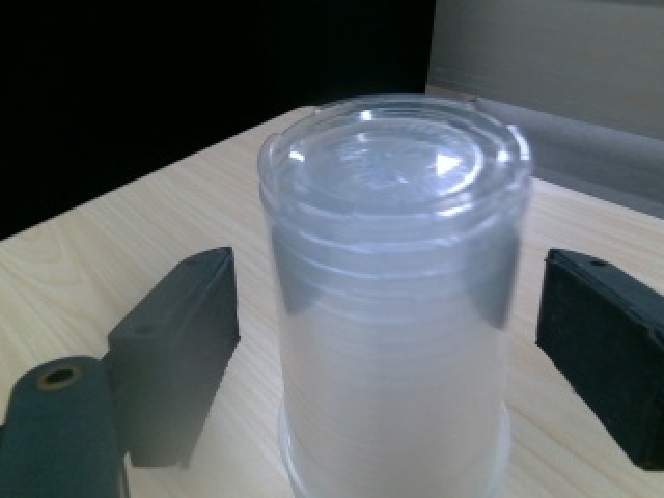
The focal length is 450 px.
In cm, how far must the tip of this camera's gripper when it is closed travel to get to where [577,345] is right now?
4.5

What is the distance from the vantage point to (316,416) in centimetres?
10.8

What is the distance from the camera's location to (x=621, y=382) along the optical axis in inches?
2.97

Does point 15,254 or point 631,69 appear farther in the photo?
point 631,69

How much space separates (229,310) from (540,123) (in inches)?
61.66

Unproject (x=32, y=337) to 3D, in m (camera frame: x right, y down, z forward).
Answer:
(-0.205, 0.061, 0.315)

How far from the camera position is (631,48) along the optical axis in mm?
1156

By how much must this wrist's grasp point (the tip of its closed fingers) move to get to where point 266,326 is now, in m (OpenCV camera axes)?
(-0.056, 0.045, 0.189)

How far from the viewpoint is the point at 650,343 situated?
0.225 ft

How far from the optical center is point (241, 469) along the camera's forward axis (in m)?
0.228

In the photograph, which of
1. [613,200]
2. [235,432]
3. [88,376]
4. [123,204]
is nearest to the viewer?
[88,376]

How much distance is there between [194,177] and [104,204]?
0.087 m

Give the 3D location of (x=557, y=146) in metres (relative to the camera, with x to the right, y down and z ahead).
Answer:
(0.728, -0.332, 1.427)

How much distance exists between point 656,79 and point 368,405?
1434 millimetres

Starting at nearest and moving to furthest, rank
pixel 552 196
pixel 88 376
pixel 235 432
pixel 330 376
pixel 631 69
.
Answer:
pixel 88 376 < pixel 330 376 < pixel 235 432 < pixel 552 196 < pixel 631 69

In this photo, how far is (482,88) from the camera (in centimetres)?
152.5

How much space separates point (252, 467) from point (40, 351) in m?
0.175

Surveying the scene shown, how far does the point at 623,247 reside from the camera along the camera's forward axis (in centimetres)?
32.6

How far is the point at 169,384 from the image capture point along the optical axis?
0.071 m

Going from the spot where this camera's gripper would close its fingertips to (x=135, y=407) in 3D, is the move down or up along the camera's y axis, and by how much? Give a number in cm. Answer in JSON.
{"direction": "down", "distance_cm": 1.9}

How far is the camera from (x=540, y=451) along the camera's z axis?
21.9cm

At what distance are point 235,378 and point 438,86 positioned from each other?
158.6 cm

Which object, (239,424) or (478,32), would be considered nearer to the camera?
(239,424)

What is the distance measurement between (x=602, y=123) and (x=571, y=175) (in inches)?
7.47

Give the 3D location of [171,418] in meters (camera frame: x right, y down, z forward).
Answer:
(-0.026, 0.027, 0.073)

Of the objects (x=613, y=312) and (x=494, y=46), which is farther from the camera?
(x=494, y=46)

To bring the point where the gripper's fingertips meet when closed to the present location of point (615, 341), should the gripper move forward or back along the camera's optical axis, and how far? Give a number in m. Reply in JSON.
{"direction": "back", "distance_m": 0.036}
